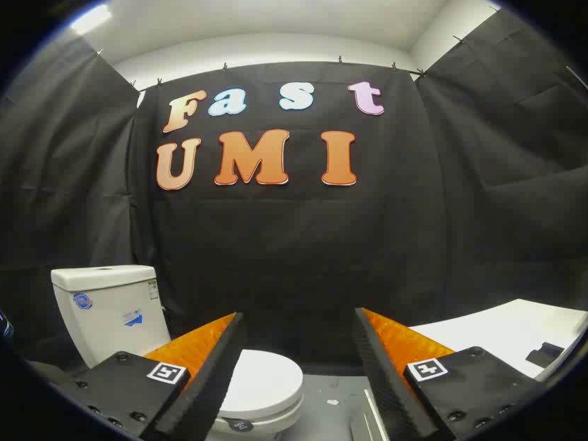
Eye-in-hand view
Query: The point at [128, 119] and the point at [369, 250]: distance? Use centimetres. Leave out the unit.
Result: 208.8
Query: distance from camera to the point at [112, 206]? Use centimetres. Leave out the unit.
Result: 117.1
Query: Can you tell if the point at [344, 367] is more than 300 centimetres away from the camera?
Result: no
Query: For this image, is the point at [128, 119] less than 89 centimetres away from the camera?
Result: no
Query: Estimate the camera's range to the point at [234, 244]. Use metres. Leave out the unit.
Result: 1.195
